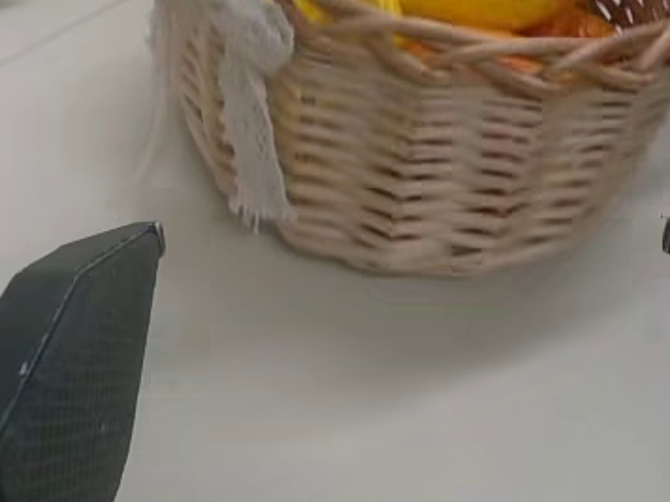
In three-dimensional space, how far apart are the spot at (350, 162) and the spot at (582, 111)? I need it in inches. Reply in plain English.
Answer:
The Euclidean distance from the spot at (350, 162) to the spot at (582, 111) measures 3 inches.
Between the spot at (413, 132) and the spot at (591, 32), what's closest to the camera? Reply in plain English.
Answer:
Weighing the spot at (413, 132) against the spot at (591, 32) for camera distance, the nearer is the spot at (413, 132).
Work out how far the spot at (582, 111) is from the camera's viewpoint. I need it in inches. Reply in plain English.
Answer:
The estimated depth of the spot at (582, 111) from the camera is 8 inches.
